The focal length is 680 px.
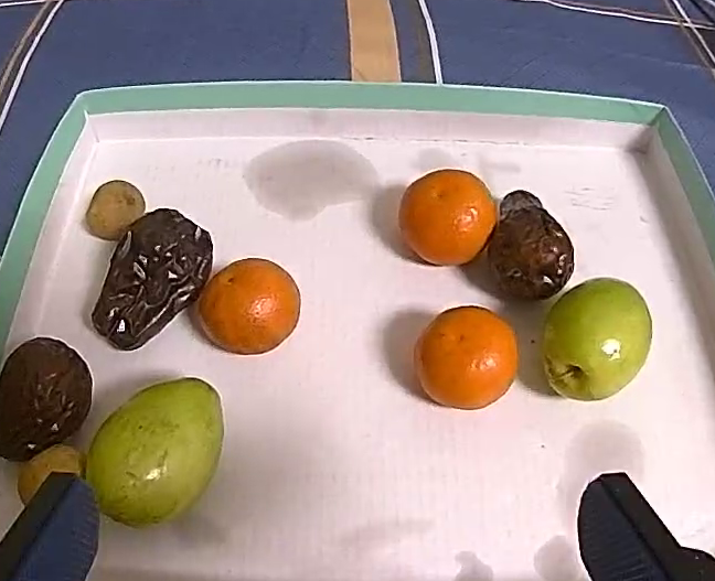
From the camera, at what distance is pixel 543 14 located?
39.8 centimetres

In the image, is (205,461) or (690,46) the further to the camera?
(690,46)

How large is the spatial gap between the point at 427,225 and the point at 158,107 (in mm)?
144

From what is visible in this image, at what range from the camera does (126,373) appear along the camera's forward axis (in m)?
0.24

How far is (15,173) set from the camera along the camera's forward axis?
1.001 ft

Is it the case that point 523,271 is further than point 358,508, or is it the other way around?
point 523,271

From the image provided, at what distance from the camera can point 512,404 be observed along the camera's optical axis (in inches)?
9.49

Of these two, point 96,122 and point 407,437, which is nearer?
point 407,437

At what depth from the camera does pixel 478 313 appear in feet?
0.75

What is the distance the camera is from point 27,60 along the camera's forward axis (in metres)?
0.35

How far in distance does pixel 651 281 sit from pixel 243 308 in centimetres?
17.6

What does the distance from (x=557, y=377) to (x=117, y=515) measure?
0.498 ft

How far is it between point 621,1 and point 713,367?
29.5cm

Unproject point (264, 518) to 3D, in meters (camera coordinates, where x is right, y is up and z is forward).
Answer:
(-0.030, -0.075, 0.213)

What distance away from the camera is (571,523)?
215 millimetres

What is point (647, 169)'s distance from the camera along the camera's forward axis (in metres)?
0.32

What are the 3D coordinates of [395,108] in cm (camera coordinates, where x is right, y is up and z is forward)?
(1.8, 8.6, 31.2)
